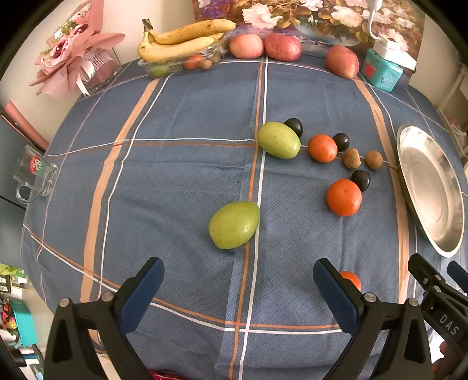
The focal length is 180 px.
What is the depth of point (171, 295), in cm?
15.9
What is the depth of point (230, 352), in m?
0.14
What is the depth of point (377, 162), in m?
0.17
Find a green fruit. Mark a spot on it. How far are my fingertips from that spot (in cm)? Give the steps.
Where the fingertips would meet: at (236, 251), depth ≈ 13.1 cm
Green fruit: at (233, 224), depth ≈ 15.1 cm
Ahead = object depth - fingertip depth = 15.1 - 13.1 = 2.0 cm
Right of the fingertips ≈ -0.3 cm
Down from the fingertips ≈ -1.8 cm
Distance = sqrt(ahead^2 + right^2 + down^2) = sqrt(2.0^2 + (-0.3)^2 + (-1.8)^2) = 2.7 cm
